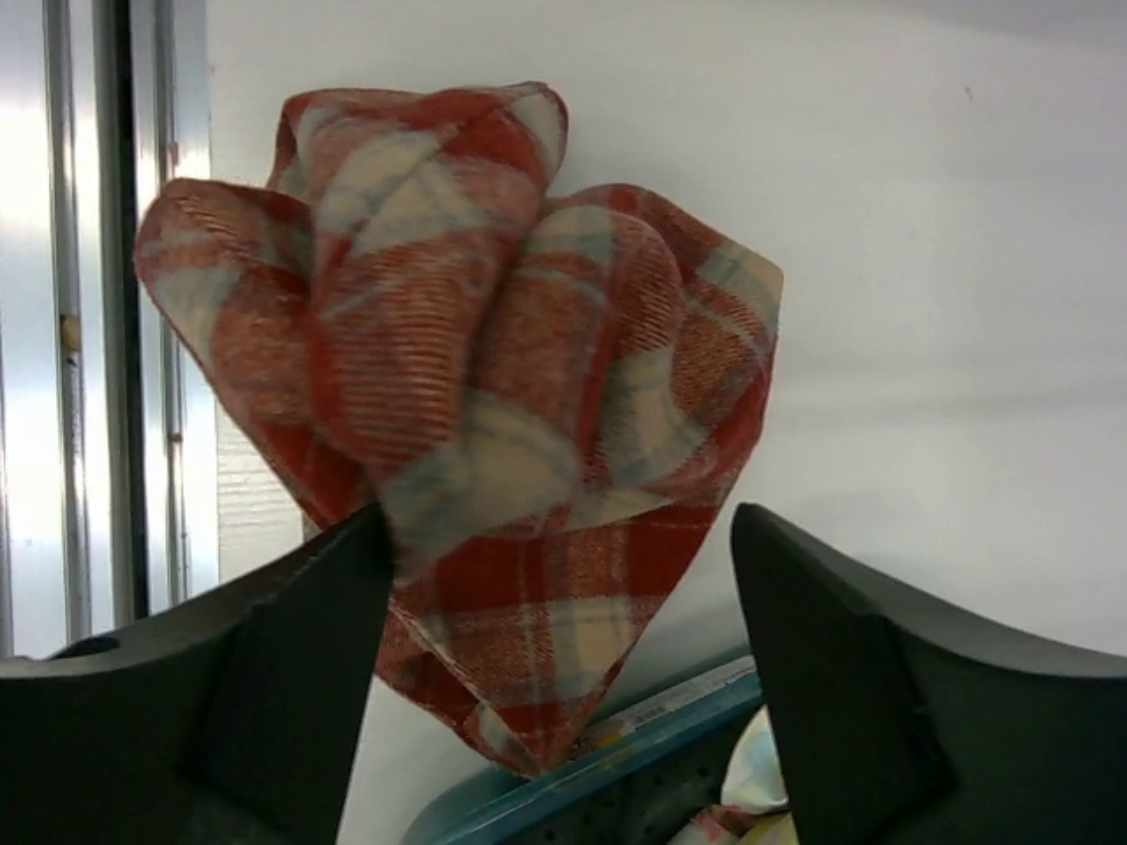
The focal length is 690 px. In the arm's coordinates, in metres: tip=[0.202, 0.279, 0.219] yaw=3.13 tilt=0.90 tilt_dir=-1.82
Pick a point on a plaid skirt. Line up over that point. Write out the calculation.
Plaid skirt: at (511, 405)
Where the gripper would land: (447, 466)
Offset right in the image ≈ -0.009 m (as if seen from straight overhead; perspective puts the point's pixel right of the landing spot)
Offset up in the image ≈ 0.024 m
Image right, in the arm's axes = (cos(yaw), sin(yaw)) = (cos(3.13), sin(3.13)) = (-1.000, 0.012)
Image up, in the arm's axes = (-sin(yaw), cos(yaw)) = (-0.012, -1.000)
Move = offset right × image right + offset up × image up = -0.009 × (-1.000, 0.012) + 0.024 × (-0.012, -1.000) = (0.009, -0.024) m
New position = tip + move = (0.202, 0.279) + (0.009, -0.024) = (0.211, 0.255) m
Distance to move = √(0.009² + (-0.024)²) = 0.026 m
Lined up to begin with (within 0.02 m)? 0.026 ≥ 0.02, so no
